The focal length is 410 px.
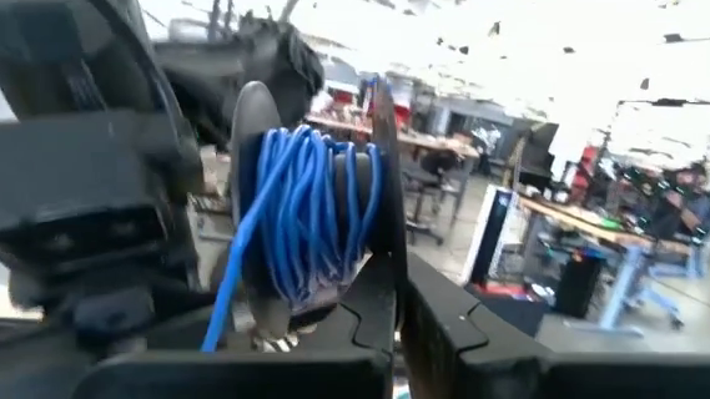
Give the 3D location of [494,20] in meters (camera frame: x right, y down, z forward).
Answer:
(1.682, -2.153, 4.776)

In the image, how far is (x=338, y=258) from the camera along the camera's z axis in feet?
0.369

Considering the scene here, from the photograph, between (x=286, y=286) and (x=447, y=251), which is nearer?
(x=286, y=286)

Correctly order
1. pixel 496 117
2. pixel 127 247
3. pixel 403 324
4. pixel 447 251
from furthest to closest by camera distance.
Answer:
1. pixel 496 117
2. pixel 447 251
3. pixel 127 247
4. pixel 403 324

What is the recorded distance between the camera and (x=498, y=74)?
4849 mm

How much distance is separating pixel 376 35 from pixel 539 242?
126.64 inches

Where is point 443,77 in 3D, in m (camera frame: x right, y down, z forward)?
(1.128, -1.547, 5.071)

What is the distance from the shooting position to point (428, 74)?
508.6cm

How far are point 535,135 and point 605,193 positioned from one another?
0.777m

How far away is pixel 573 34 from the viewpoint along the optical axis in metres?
4.247

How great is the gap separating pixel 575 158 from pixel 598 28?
157.9cm

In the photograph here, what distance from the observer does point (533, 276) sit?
10.752 feet

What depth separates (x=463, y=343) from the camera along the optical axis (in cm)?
6.0

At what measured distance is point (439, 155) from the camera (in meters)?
3.987

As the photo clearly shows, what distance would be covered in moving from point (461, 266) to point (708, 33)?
9.400ft

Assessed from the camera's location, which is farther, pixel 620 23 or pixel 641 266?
pixel 620 23

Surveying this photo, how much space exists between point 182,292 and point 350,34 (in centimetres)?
525.8

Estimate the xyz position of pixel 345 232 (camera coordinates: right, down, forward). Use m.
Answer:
(-0.003, 0.009, 0.113)

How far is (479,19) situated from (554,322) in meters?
3.724

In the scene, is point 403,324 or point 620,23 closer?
point 403,324

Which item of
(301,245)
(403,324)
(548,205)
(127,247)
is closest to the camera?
(403,324)

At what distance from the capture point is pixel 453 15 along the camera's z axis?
494.0 centimetres

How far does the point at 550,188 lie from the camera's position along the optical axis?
3.545m
